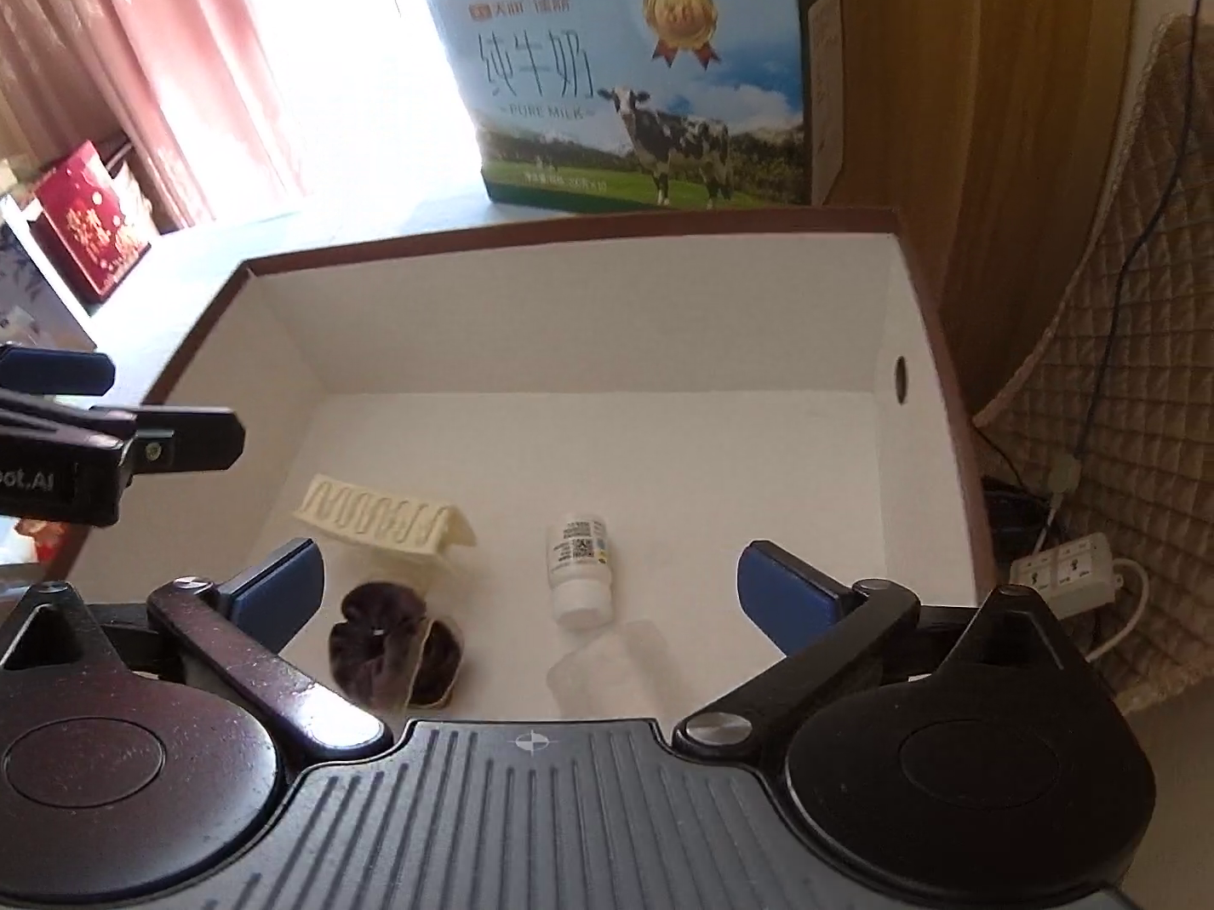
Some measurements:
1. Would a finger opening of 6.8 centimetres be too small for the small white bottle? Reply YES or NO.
NO
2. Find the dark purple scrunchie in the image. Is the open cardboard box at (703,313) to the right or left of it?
right
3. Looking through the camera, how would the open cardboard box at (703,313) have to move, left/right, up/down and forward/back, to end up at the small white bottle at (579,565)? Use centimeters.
left by 6.2, down by 11.3, back by 2.7
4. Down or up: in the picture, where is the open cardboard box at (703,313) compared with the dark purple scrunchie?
up
